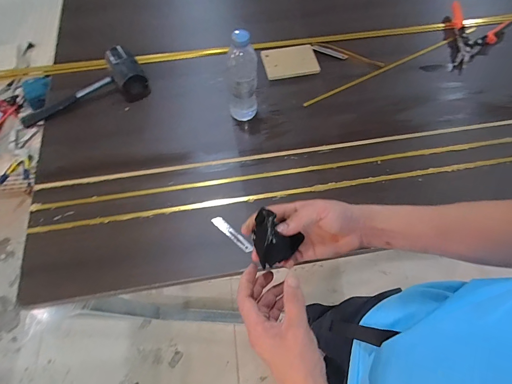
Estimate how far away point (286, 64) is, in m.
0.80
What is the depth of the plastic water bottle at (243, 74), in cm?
65.4
